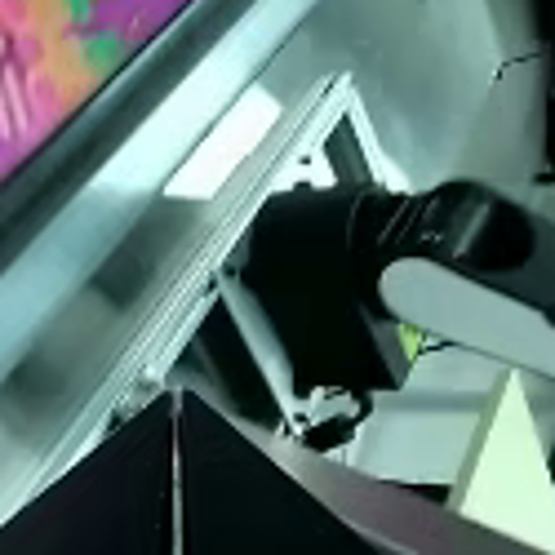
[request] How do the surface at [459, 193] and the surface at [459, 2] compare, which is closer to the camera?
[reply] the surface at [459, 193]
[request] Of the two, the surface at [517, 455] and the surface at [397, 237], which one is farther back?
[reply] the surface at [517, 455]
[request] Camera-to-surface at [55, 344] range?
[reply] around 56.5 centimeters
